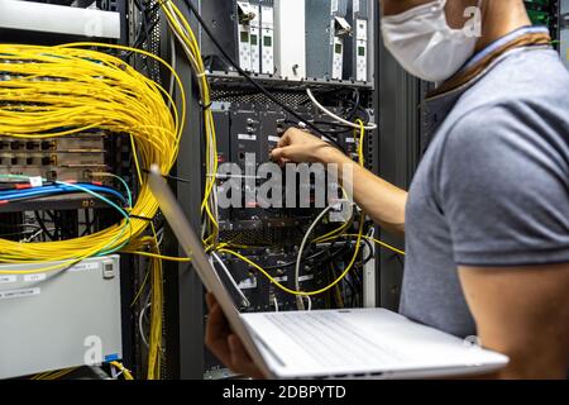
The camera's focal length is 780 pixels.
Q: How far does the camera sit from the laptop keyboard?
A) 1705 mm
B) 3328 mm
C) 873 mm
A: C) 873 mm
